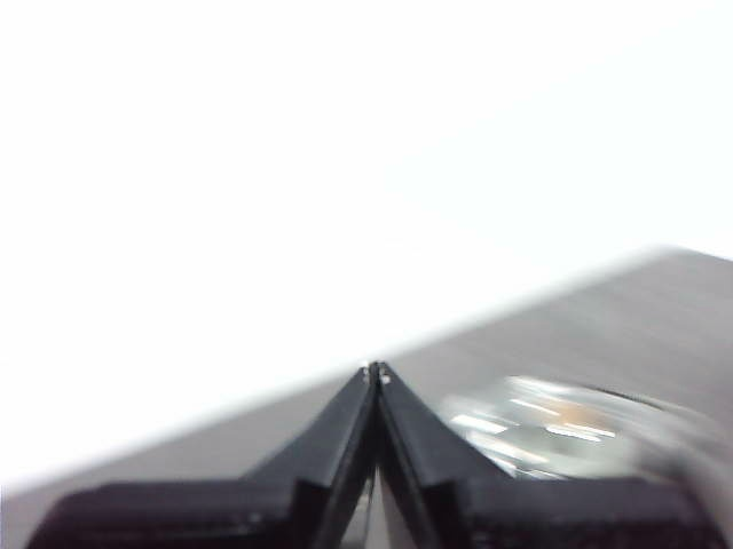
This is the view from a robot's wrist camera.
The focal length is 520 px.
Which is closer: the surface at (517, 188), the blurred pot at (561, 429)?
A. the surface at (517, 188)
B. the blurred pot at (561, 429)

B.

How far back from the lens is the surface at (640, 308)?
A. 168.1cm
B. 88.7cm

B.

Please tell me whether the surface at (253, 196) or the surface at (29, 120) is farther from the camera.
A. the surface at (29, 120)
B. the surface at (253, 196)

B.

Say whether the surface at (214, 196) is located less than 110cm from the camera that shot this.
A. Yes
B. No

A.

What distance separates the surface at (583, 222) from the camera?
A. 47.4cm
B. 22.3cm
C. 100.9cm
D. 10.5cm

C.

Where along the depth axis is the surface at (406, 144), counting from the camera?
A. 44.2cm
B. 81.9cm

B.

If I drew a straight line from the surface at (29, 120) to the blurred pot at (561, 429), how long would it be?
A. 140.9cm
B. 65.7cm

B.

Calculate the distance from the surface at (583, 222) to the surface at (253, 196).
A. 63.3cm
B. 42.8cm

A.

